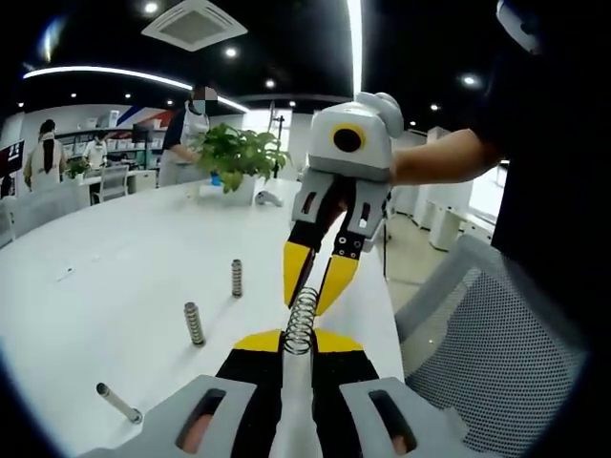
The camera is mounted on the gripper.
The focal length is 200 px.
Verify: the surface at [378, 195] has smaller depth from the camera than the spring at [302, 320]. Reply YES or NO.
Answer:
NO.
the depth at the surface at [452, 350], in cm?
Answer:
16.8 cm.
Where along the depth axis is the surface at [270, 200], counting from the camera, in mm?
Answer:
843 mm.
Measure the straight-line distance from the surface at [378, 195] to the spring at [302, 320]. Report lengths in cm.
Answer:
12.4 cm.
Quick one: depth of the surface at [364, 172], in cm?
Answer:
17.1 cm.
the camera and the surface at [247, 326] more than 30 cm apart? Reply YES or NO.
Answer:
NO.
